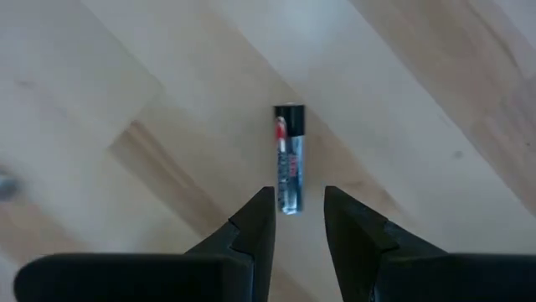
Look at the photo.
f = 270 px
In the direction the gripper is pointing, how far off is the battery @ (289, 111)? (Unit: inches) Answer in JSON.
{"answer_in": 0.9}
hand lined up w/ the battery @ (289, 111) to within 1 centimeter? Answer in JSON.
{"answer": false}
